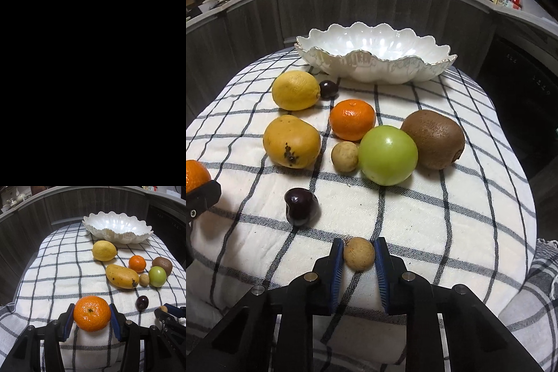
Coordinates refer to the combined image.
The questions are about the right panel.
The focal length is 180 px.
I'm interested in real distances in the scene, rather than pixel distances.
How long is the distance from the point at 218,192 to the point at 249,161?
66 mm

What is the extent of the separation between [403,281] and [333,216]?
0.082 metres

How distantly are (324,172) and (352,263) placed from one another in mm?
87

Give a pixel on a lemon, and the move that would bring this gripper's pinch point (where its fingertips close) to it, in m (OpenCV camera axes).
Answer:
[295,90], offset (-0.075, -0.154, 0.039)

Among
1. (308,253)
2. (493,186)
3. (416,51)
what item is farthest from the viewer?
(416,51)

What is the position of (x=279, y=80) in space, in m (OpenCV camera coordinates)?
(-0.105, -0.128, 0.161)

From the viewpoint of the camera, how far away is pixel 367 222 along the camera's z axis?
138mm

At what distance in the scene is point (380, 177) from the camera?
134 mm

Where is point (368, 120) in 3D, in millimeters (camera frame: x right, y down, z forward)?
(-2, -62, 161)

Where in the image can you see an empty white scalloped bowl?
(373, 55)

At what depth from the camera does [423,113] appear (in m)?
0.149

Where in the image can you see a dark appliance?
[533, 94]

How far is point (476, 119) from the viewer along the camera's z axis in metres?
0.238

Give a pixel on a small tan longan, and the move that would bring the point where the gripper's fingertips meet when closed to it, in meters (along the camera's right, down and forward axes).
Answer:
[359,253], offset (0.001, -0.001, -0.018)

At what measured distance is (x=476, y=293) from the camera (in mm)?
115

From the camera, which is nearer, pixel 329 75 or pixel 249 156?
pixel 249 156

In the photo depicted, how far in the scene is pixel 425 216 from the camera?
0.481ft

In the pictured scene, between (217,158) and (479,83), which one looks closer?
(217,158)

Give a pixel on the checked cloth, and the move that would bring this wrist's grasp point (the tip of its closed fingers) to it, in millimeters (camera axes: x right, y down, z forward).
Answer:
(442, 229), offset (70, -8, 16)

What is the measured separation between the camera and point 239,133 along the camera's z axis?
0.576 ft

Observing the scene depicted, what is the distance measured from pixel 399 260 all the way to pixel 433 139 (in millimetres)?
98

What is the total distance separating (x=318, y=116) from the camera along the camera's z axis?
7.79 inches
